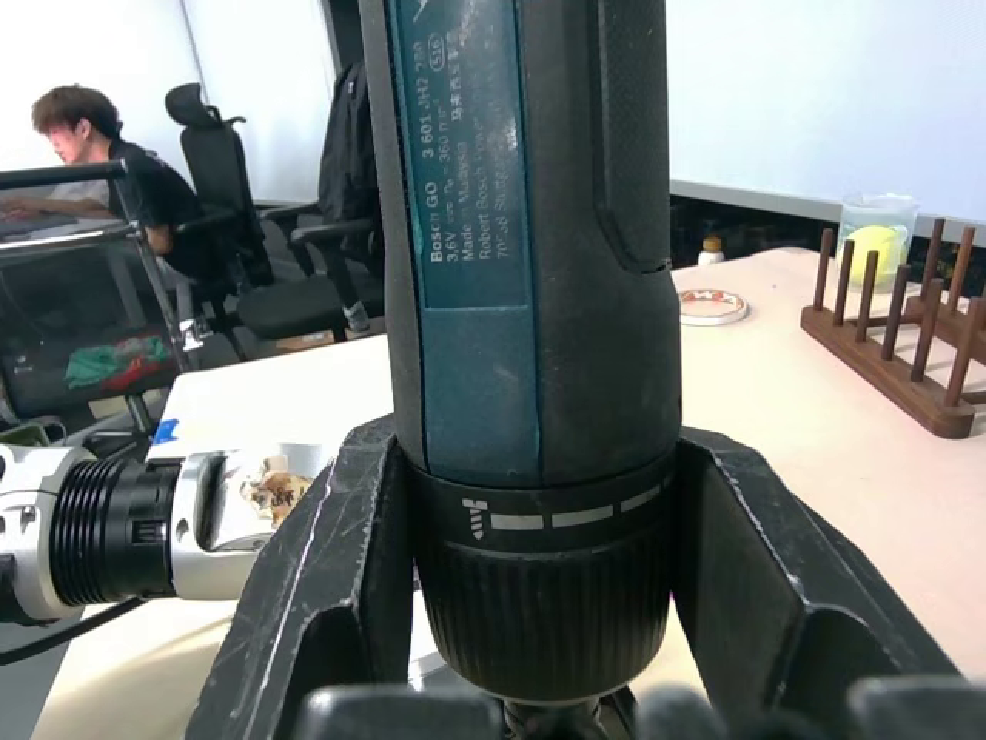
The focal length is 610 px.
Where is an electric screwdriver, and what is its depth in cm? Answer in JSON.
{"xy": [521, 116], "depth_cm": 6.4}
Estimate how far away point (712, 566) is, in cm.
7.3
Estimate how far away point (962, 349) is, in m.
0.425
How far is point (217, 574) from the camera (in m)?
0.248
